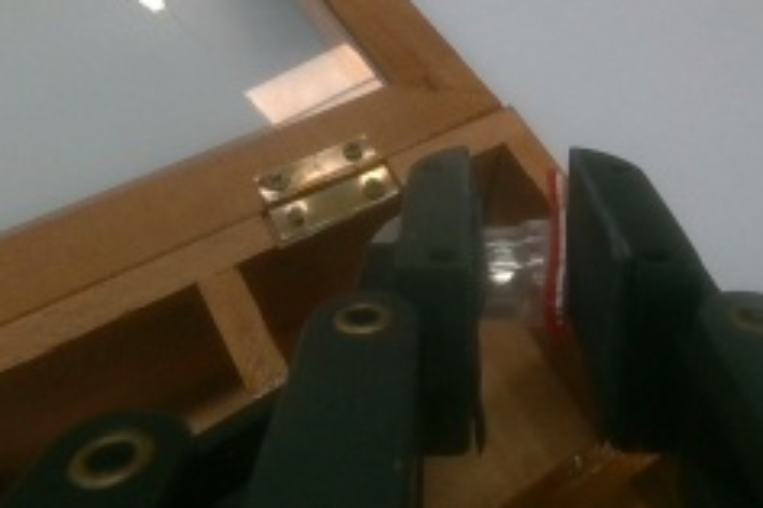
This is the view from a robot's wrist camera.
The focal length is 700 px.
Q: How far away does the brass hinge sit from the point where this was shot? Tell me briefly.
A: Somewhere near 135 millimeters.
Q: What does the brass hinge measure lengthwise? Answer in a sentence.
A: My estimate is 25 millimeters.
